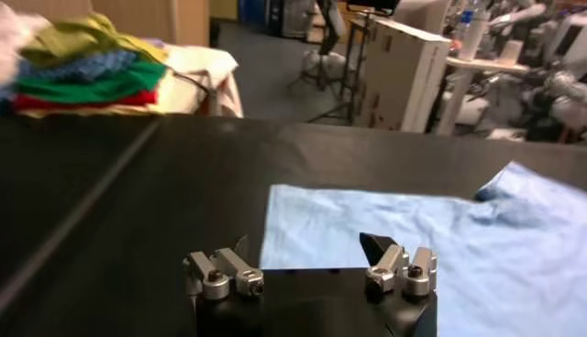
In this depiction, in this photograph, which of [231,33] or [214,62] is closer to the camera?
[214,62]

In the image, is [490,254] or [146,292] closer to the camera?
[146,292]

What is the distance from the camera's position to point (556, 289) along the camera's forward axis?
0.996ft

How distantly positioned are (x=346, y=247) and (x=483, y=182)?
0.292m

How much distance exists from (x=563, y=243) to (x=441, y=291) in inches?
8.02

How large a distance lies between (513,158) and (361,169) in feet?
1.030

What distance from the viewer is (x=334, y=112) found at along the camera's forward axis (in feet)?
8.865

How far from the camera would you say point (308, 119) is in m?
2.670

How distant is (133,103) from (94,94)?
6.3 centimetres

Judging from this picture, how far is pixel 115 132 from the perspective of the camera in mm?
497

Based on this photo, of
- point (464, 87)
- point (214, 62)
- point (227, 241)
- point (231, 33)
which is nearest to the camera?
point (227, 241)

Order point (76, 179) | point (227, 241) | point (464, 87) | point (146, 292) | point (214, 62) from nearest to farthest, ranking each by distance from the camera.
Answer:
point (146, 292), point (227, 241), point (76, 179), point (214, 62), point (464, 87)

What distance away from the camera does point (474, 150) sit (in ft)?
1.860

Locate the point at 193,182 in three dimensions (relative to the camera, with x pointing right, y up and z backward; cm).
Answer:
(-13.5, -1.8, -40.3)

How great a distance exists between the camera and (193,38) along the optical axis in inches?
83.95

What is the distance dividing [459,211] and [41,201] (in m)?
0.516

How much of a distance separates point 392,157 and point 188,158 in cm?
33.1

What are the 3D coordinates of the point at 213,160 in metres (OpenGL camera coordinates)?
(-0.121, 0.013, -0.453)

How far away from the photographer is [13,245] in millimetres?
293

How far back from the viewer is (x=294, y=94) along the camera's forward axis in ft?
10.423

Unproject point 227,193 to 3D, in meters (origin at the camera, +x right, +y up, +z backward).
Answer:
(-0.086, -0.031, -0.392)

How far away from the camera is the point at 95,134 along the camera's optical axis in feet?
1.594

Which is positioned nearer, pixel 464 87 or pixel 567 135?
pixel 464 87
